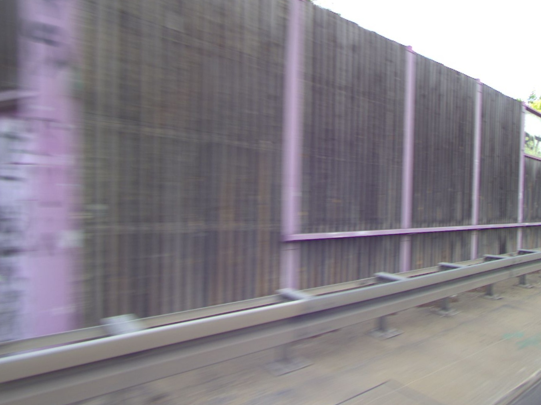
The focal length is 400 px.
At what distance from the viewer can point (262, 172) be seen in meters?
3.77

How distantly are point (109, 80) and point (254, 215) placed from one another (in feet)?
5.22

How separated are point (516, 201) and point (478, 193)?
1.69 metres

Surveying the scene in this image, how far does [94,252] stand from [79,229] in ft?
0.61

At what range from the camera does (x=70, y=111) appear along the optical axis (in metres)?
2.77

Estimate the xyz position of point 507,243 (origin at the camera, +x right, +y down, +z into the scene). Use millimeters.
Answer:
(4426, 744, 7051)

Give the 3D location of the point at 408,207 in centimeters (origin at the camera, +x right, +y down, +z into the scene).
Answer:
(186, 6, 520)

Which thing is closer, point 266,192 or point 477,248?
point 266,192

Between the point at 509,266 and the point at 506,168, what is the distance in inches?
95.0

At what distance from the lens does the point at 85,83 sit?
283 cm

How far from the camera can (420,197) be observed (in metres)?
5.32

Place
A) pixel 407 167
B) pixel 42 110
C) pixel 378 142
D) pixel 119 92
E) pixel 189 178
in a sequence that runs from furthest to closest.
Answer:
pixel 407 167
pixel 378 142
pixel 189 178
pixel 119 92
pixel 42 110

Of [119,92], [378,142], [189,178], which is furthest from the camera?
[378,142]

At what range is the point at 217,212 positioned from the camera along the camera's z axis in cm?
350

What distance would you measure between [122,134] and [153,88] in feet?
1.34

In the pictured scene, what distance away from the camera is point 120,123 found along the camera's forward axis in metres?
2.96

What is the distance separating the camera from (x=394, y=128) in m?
4.91

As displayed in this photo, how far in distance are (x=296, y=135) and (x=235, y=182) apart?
0.88 m

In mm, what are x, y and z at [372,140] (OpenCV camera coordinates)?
(1224, -719, 4675)

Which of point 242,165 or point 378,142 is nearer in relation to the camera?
point 242,165

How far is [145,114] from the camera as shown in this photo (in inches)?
119

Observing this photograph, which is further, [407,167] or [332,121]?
[407,167]

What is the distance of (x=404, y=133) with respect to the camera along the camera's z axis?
198 inches
